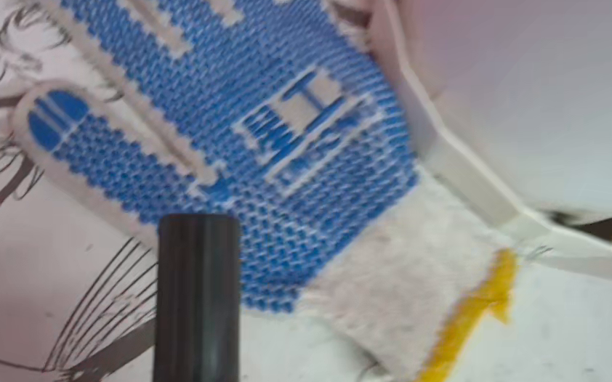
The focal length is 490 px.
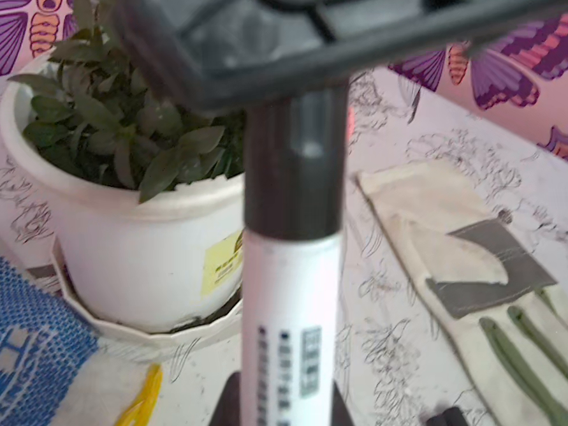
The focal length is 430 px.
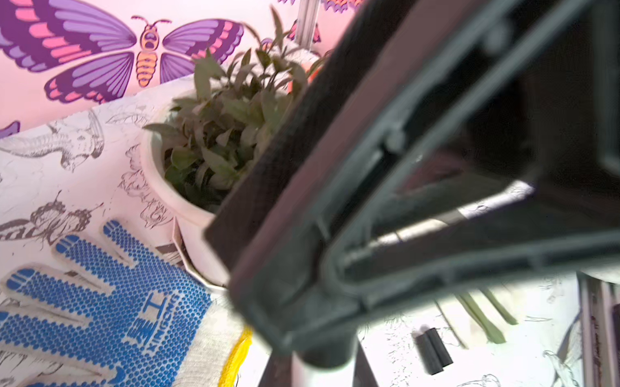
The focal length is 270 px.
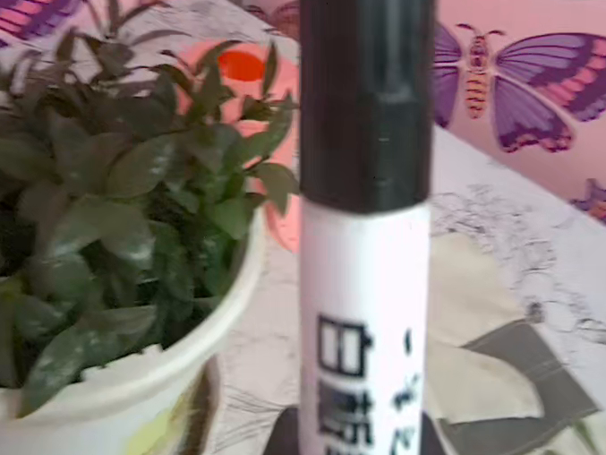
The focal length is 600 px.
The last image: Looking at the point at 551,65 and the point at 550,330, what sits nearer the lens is the point at 550,330.
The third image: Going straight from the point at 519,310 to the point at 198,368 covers 0.369 m.
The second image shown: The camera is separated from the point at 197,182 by 0.207 m.
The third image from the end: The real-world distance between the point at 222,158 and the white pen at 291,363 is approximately 0.176 m.
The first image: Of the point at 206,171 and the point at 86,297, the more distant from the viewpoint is the point at 206,171.
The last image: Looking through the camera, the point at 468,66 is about 0.649 m away.
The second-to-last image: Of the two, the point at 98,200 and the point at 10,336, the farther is the point at 98,200.
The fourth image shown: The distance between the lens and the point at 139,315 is 0.200 m.
